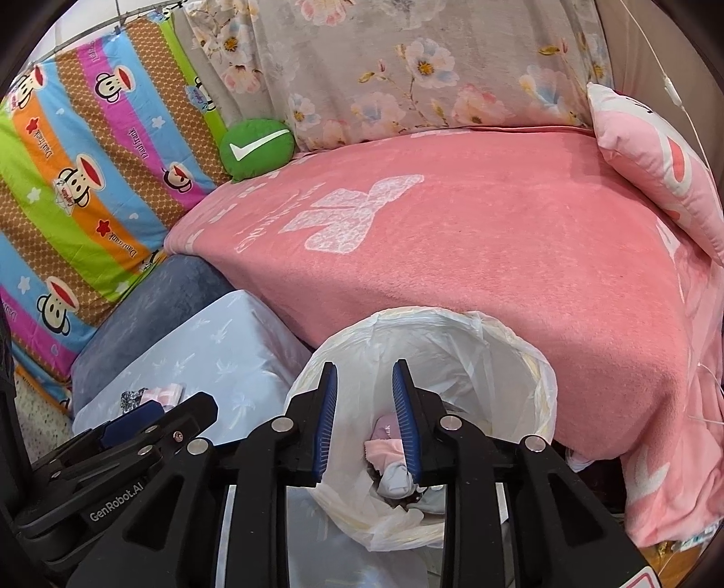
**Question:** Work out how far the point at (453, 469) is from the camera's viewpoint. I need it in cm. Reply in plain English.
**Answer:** The z-distance from the camera to the point at (453, 469) is 6.6 cm.

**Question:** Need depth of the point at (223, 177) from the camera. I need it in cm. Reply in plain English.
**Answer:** The point at (223, 177) lies at roughly 110.5 cm from the camera.

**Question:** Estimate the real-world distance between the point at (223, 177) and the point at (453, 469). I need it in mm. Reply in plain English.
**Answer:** The point at (223, 177) and the point at (453, 469) sit about 1400 mm from each other.

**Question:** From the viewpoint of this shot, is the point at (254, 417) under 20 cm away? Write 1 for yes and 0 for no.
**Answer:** 0

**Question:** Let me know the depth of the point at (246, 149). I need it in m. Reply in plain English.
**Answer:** From the lens, the point at (246, 149) is about 1.030 m away.

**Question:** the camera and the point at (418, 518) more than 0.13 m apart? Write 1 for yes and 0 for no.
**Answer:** 1

